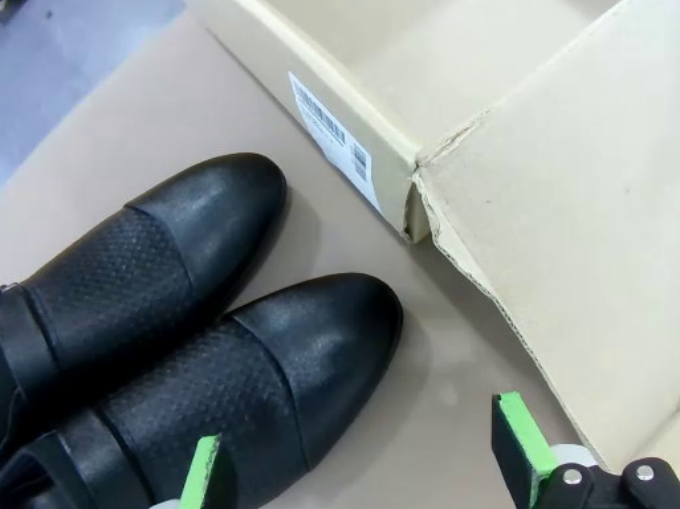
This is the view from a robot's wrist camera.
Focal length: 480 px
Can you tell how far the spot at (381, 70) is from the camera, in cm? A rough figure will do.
28 centimeters
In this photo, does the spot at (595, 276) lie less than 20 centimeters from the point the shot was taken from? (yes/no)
Yes
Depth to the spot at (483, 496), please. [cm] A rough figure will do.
23 centimeters
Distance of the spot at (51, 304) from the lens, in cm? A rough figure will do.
20 centimeters
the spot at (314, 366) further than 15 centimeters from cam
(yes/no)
Yes
